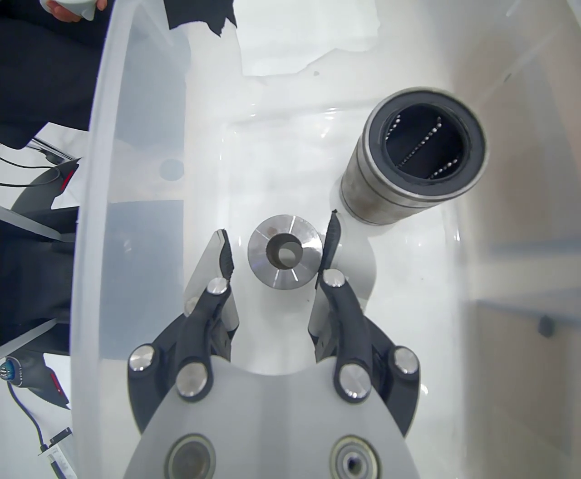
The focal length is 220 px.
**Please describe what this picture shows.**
A two-fingered gripper is positioned around a small shiny metal ring-shaped part in a translucent plastic bin, with a larger metal cylinder lined with rows of small balls nearby.

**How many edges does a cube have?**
Twelve edges

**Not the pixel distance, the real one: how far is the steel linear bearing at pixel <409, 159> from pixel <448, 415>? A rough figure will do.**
The straight-line distance between the steel linear bearing at pixel <409, 159> and pixel <448, 415> is 0.17 m.

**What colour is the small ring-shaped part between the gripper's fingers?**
It is silver.

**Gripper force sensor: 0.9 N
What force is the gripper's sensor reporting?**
The gripper's force sensor reads 0.9 N.

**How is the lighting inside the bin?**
Bright, with some reflections

